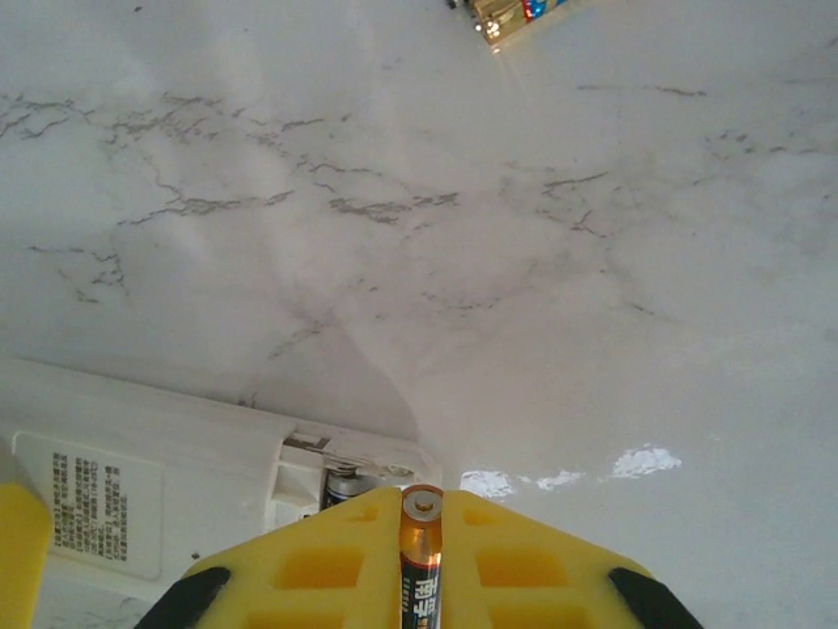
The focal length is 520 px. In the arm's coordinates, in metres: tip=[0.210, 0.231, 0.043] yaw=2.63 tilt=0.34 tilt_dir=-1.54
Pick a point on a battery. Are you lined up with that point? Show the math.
Battery: at (420, 533)
Where the gripper would land: (447, 448)
Offset right in the picture: about 0.000 m
Offset up in the picture: about 0.001 m
Picture right, in the arm's axes = (cos(yaw), sin(yaw)) = (cos(2.63), sin(2.63)) = (-0.872, 0.490)
Picture up, in the arm's axes = (-sin(yaw), cos(yaw)) = (-0.490, -0.872)
Move = offset right * picture right + offset up * picture up = 0.000 * (-0.872, 0.490) + 0.001 * (-0.490, -0.872) = (0.000, -0.001) m
Goal = tip + move = (0.210, 0.231) + (0.000, -0.001) = (0.210, 0.230) m
Length of the move = sqrt(0.000^2 + (-0.001)^2) = 0.001 m
Lined up (within 0.02 m)? 0.001 < 0.02, so yes
